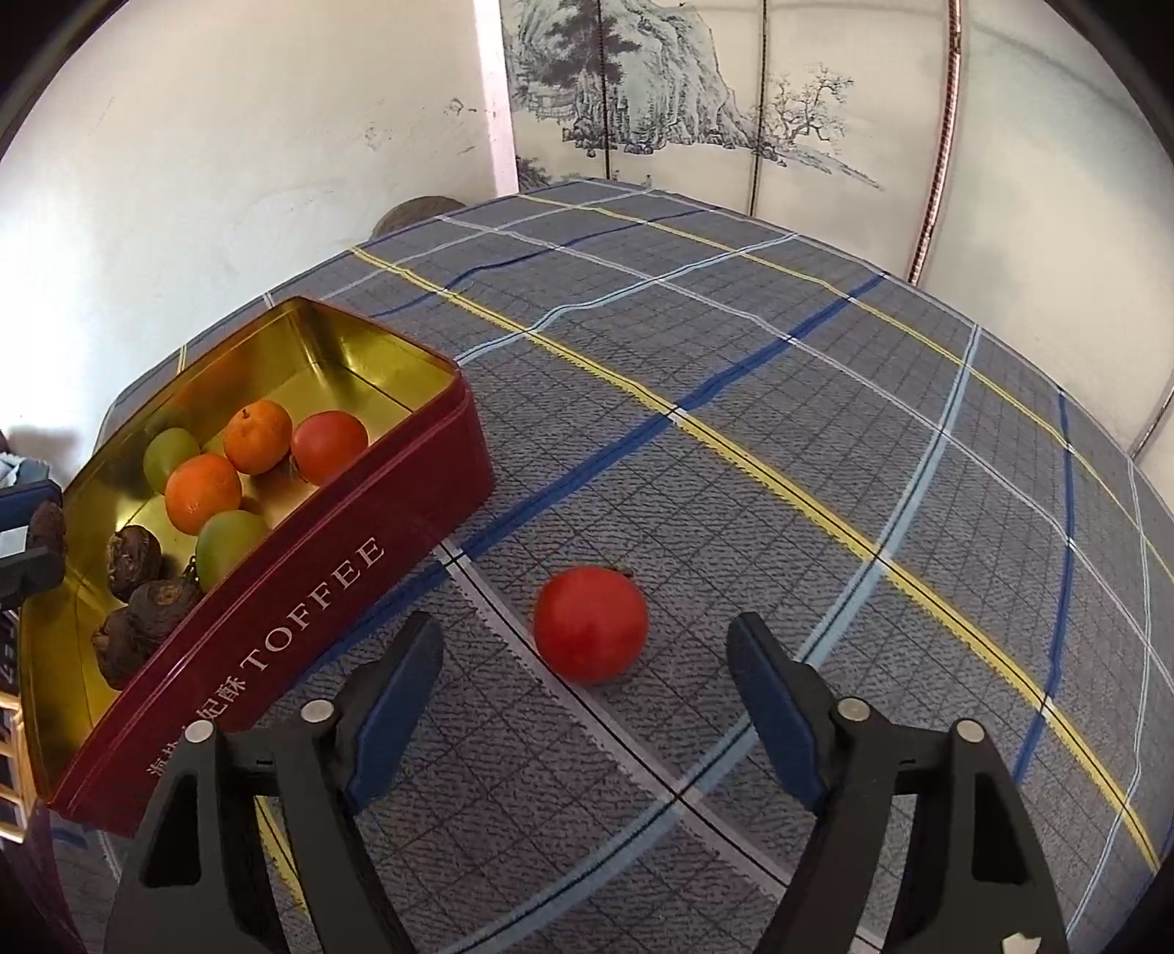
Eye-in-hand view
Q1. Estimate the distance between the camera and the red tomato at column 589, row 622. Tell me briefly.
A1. 0.109 metres.

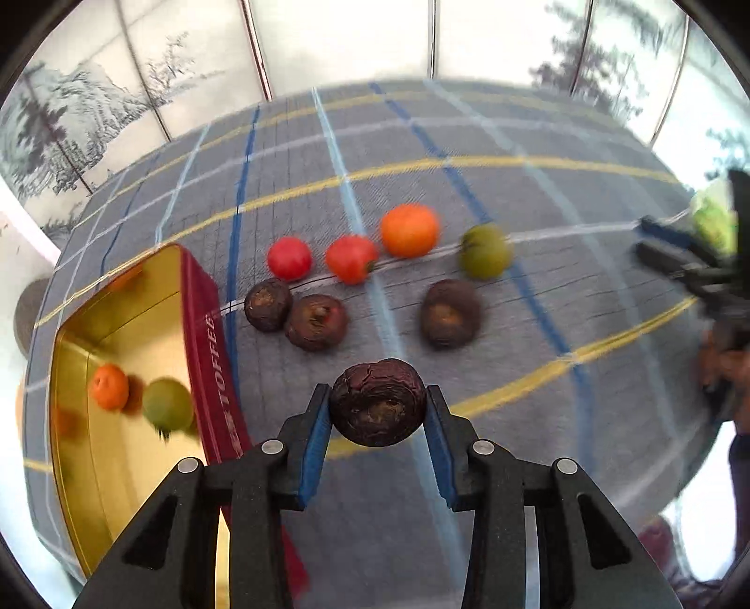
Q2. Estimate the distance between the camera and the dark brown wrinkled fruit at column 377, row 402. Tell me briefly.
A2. 0.102 metres.

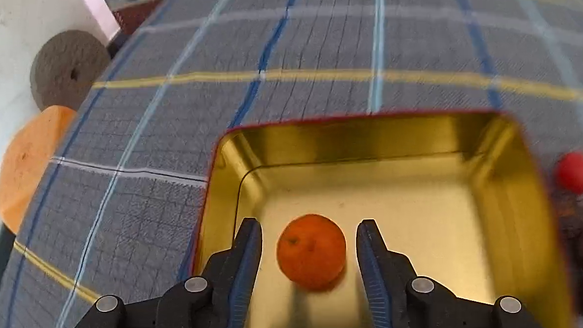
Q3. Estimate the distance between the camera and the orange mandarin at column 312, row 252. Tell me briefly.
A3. 0.145 metres.

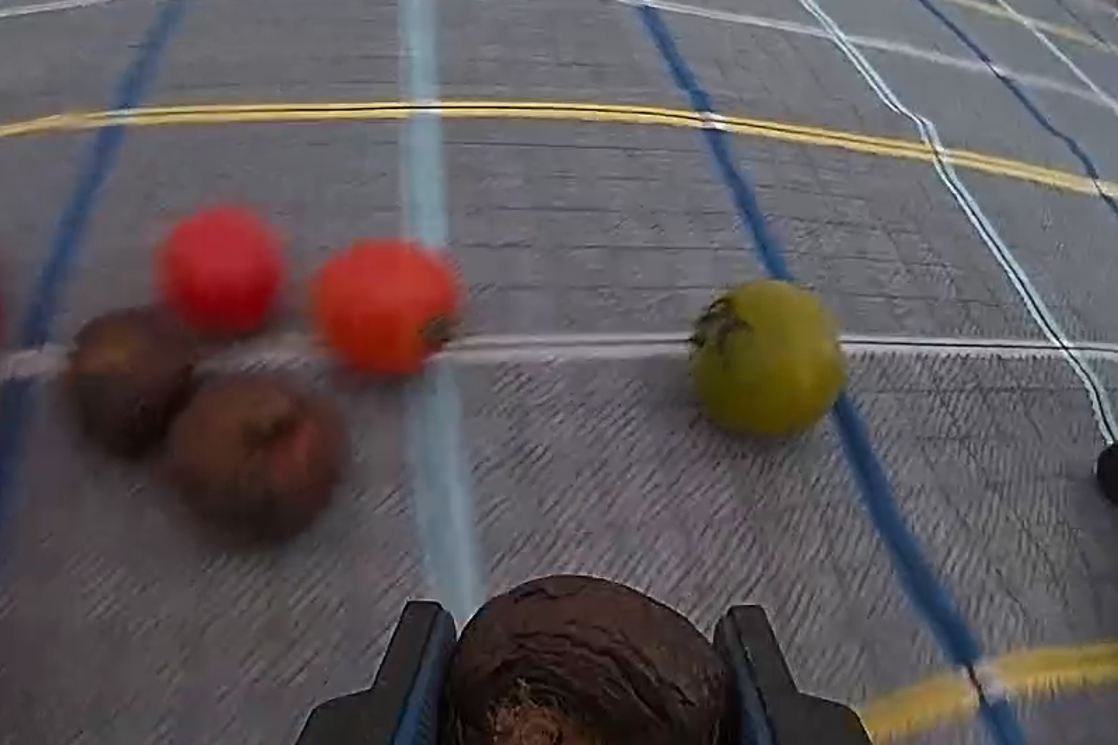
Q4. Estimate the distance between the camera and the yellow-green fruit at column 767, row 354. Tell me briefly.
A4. 0.189 metres.

